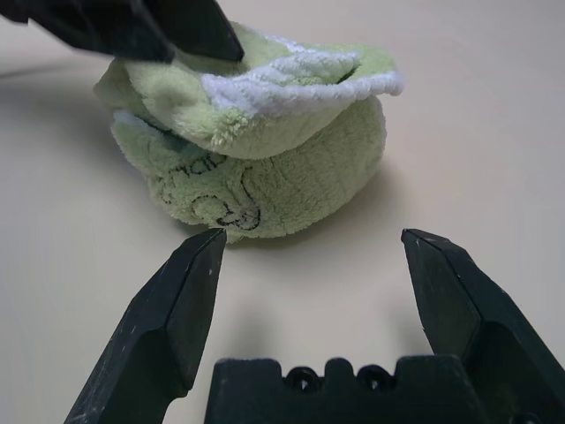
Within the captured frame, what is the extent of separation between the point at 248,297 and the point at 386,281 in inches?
2.84

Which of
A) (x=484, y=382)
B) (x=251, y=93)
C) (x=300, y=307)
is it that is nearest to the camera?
(x=484, y=382)

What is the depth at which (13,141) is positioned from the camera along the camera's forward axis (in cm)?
21.2

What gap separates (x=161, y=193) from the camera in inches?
6.63

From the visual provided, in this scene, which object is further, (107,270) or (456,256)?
(107,270)

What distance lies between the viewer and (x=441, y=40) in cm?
42.3

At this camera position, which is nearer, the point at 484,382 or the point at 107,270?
the point at 484,382

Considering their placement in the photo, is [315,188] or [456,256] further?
[315,188]

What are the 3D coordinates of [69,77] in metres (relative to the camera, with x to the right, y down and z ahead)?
(-0.159, -0.101, 0.262)

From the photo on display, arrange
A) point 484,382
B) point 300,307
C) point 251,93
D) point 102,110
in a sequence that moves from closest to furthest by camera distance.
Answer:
point 484,382
point 251,93
point 300,307
point 102,110

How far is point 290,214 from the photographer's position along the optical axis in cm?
17.3

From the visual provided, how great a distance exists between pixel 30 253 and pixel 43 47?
0.665 feet

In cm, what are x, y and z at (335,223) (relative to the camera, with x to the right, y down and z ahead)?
(3.3, 0.8, 20.1)

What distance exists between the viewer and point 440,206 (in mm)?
231

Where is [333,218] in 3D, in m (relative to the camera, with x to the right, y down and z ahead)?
(0.031, 0.005, 0.203)

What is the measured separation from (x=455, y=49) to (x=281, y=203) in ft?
1.227

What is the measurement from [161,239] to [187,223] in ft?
0.067

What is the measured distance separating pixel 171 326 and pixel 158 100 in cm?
9.0

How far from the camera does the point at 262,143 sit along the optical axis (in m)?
0.131

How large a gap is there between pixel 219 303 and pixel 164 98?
0.309 ft

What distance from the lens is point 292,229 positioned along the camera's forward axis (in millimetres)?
179

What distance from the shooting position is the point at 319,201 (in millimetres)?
175

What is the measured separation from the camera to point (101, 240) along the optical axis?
0.586 ft
